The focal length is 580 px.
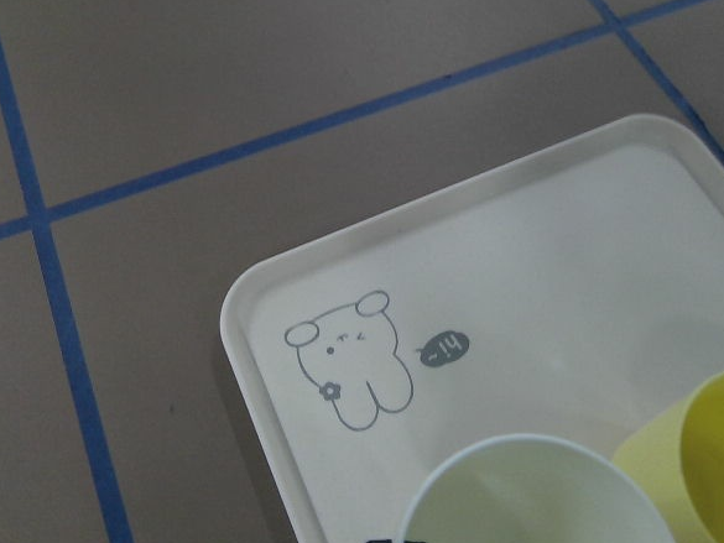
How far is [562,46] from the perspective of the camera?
0.40 meters

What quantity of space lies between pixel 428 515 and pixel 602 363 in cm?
13.8

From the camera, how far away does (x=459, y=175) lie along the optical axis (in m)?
0.35

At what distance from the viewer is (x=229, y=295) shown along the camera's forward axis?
29.7 cm

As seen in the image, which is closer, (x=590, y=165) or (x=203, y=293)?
(x=203, y=293)

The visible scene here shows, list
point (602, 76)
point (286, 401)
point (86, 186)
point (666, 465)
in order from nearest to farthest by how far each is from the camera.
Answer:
point (666, 465)
point (286, 401)
point (86, 186)
point (602, 76)

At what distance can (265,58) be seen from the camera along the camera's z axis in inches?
14.93

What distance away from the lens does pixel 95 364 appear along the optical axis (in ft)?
0.95

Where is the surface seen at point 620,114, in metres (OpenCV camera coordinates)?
(0.169, -0.103, 0.377)

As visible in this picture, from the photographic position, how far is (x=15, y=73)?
0.36 m

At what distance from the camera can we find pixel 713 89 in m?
0.39

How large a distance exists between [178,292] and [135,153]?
9.6 centimetres

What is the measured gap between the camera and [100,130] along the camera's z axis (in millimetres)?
350

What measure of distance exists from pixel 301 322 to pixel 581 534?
0.16 metres

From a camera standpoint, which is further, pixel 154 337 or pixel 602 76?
pixel 602 76

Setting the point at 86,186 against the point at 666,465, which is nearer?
the point at 666,465

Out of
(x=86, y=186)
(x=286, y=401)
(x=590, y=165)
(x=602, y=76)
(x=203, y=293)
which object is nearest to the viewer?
(x=286, y=401)

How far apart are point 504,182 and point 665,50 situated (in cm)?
17.2

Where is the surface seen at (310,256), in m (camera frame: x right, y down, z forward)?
(-0.029, -0.008, 0.316)

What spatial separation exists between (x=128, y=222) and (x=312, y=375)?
138mm

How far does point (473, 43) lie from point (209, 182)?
20.4 centimetres

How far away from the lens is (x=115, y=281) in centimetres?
31.0

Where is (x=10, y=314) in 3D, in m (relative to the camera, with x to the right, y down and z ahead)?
(-0.184, 0.023, 0.299)
